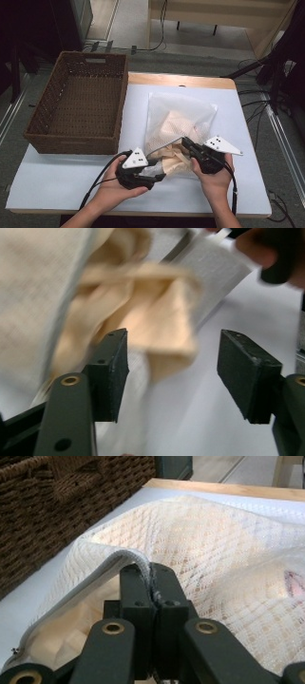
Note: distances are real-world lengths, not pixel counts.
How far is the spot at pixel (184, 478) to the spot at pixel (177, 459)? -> I get 8.4 inches.
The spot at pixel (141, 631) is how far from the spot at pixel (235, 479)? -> ~78.0 inches
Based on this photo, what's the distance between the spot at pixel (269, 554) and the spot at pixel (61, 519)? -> Looks like 9.1 inches.
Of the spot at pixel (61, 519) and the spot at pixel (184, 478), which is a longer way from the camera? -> Probably the spot at pixel (184, 478).
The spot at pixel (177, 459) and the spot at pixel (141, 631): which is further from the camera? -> It's the spot at pixel (177, 459).
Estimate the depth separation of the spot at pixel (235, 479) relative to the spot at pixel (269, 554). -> The spot at pixel (235, 479) sits 64.6 inches further back.
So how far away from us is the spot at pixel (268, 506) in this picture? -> Its depth is about 14.3 inches.
